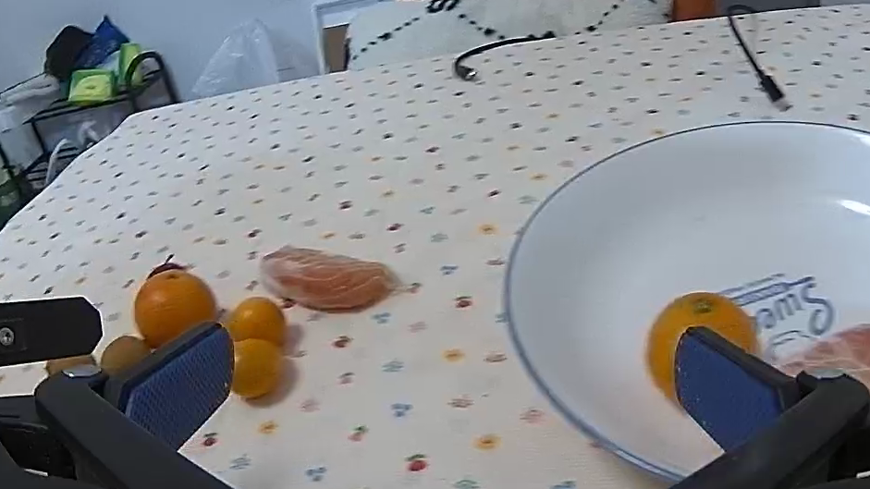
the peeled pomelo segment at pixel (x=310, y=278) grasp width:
27 mm
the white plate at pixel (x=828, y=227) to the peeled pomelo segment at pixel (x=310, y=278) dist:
234 mm
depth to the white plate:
271 mm
